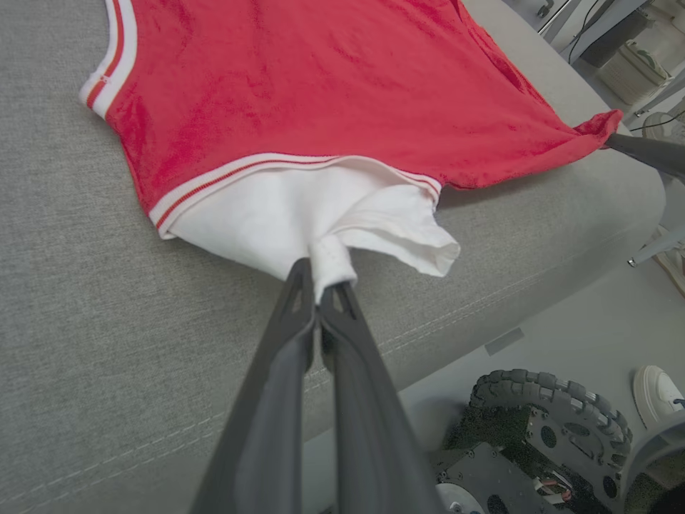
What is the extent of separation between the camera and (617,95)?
2.005m

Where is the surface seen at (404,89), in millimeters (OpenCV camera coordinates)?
(51, -140, 290)

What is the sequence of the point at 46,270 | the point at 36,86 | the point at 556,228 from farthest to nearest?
the point at 556,228 > the point at 36,86 > the point at 46,270

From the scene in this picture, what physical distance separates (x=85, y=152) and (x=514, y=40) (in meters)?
0.559

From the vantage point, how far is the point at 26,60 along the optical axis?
161 mm

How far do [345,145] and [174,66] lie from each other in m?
0.118

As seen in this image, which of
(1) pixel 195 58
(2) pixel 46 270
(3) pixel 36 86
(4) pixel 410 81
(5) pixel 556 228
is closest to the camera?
(2) pixel 46 270

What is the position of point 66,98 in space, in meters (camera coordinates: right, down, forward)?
(-0.146, -0.085, 0.164)

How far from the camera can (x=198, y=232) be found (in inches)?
5.90

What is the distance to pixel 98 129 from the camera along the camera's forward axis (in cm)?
16.5

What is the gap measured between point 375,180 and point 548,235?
0.748 feet

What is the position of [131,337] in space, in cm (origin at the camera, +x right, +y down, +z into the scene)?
(-9.4, 3.6, 14.7)

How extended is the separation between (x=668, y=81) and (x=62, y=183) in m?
2.531

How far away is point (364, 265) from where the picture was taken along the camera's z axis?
0.707 feet

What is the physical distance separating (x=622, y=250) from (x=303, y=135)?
40.0 centimetres

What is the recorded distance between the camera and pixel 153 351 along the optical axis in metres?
0.150

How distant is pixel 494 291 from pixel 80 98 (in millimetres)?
299

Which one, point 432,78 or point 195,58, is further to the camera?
point 432,78

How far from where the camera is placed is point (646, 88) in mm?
1902

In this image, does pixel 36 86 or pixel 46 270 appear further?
pixel 36 86

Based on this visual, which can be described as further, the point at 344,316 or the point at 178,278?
the point at 178,278

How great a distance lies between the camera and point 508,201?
31.1cm

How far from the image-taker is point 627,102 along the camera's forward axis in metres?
1.978
